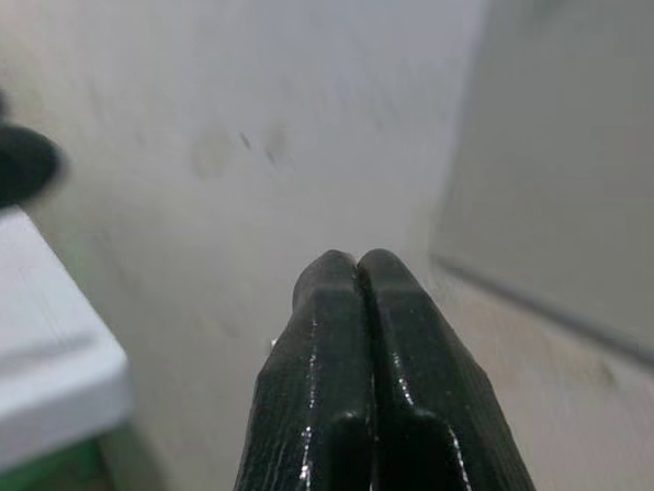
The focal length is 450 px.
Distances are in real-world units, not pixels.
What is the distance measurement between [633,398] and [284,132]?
0.248m

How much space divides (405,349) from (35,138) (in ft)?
0.588

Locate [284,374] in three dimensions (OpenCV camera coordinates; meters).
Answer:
(-0.006, 0.018, 0.062)

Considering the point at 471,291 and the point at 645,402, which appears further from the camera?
the point at 471,291

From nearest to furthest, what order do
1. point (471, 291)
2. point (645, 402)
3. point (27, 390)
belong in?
point (645, 402)
point (471, 291)
point (27, 390)

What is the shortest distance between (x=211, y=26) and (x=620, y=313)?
1.148 ft

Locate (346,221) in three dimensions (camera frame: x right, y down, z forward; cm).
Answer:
(1.2, -1.5, 28.1)

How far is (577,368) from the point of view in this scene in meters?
0.186

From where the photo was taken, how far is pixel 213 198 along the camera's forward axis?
1.389ft

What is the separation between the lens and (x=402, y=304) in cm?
7.2

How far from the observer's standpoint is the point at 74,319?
0.335 meters

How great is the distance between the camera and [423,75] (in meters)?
0.215

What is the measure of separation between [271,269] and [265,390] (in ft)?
1.006

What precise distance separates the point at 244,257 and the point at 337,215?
14.0 cm

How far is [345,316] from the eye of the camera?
6.9 cm

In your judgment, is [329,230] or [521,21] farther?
[329,230]

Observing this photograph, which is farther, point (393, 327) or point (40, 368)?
point (40, 368)

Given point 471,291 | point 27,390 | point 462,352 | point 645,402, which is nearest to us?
point 462,352

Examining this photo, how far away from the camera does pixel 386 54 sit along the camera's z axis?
0.230 metres

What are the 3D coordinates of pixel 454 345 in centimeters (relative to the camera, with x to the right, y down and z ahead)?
(1.9, 1.5, 6.8)

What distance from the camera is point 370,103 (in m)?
0.245

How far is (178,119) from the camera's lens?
44.9cm

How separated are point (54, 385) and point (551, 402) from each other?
0.919ft
